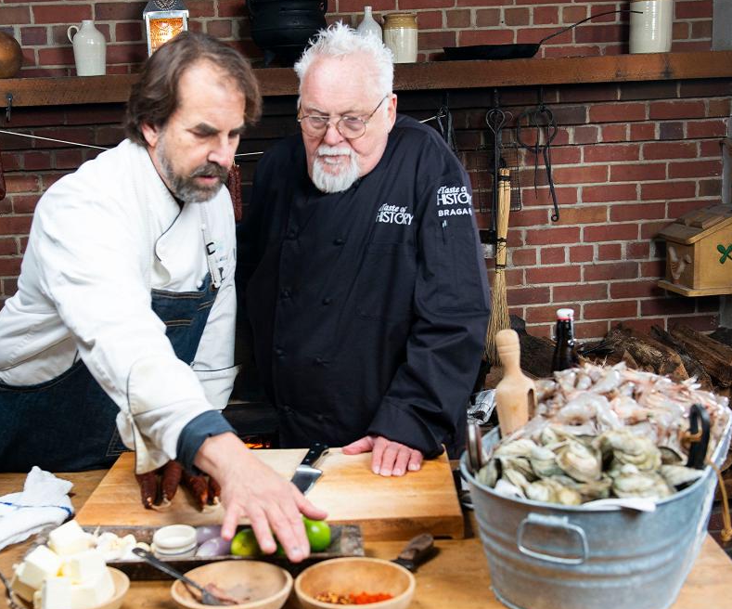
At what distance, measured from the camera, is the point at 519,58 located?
3552mm

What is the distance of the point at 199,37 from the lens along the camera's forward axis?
2.06 m

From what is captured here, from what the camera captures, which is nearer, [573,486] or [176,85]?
[573,486]

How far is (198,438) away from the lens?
5.06 feet

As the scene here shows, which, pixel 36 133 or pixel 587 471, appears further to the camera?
pixel 36 133

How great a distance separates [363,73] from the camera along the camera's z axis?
233 centimetres

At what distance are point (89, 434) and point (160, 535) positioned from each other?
759 millimetres

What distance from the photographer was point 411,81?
3486 millimetres

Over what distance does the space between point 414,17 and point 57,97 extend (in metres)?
1.40

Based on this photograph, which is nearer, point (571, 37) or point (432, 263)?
point (432, 263)

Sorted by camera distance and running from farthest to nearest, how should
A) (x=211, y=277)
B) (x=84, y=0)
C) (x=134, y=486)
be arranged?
1. (x=84, y=0)
2. (x=211, y=277)
3. (x=134, y=486)

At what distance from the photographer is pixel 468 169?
3.80 meters

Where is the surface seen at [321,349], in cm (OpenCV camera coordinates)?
(-12, 12, 247)

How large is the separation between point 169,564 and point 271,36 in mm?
2442

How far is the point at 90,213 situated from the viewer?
6.10 feet

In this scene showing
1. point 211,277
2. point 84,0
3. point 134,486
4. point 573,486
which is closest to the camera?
point 573,486

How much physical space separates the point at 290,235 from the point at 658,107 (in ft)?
6.55

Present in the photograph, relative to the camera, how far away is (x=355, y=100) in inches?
91.9

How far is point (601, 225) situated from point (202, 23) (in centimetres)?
185

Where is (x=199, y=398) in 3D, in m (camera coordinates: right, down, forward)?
(-0.29, 0.17, 1.61)

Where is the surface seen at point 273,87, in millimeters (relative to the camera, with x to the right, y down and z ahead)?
(-354, -827, 3490)

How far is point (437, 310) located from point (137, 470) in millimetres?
914

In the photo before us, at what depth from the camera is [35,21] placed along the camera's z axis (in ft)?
12.0
